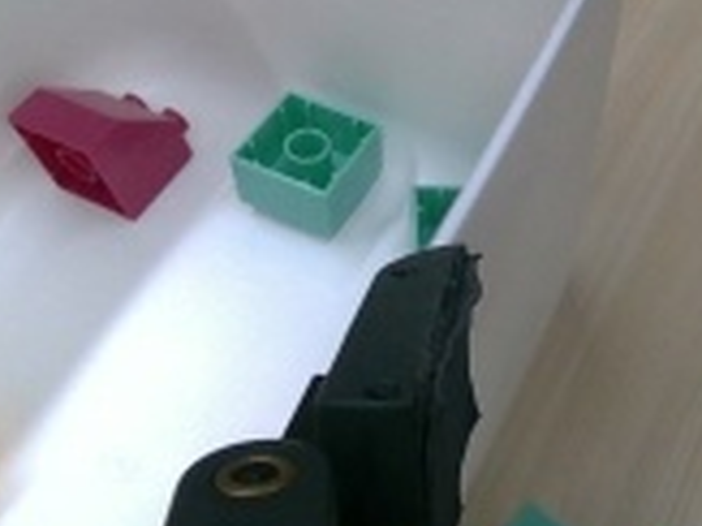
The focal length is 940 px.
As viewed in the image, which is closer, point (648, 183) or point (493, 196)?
point (493, 196)

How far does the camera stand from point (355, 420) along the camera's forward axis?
0.244ft

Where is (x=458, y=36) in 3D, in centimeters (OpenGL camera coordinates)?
(2.9, 5.9, -24.3)

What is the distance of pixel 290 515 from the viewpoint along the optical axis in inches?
2.68

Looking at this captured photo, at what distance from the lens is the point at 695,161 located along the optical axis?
29.0 cm

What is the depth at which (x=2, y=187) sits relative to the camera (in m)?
0.303

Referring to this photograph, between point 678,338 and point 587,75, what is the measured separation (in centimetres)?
12.7

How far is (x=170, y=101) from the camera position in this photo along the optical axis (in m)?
0.316

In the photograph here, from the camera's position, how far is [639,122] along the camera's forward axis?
0.987 feet

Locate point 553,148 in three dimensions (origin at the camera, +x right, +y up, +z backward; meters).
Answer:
(0.035, 0.020, -0.157)

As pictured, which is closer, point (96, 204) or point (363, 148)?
point (363, 148)

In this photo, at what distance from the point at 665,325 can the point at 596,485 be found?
2.09 inches

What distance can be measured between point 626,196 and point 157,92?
15.3 centimetres

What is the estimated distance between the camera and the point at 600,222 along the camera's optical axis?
0.283m

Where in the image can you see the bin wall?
(557, 88)

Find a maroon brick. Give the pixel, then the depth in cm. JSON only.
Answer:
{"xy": [96, 148], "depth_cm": 27.6}

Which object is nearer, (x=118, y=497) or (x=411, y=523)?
(x=411, y=523)

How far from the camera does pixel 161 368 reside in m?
0.273

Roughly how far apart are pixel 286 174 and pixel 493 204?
0.165 m
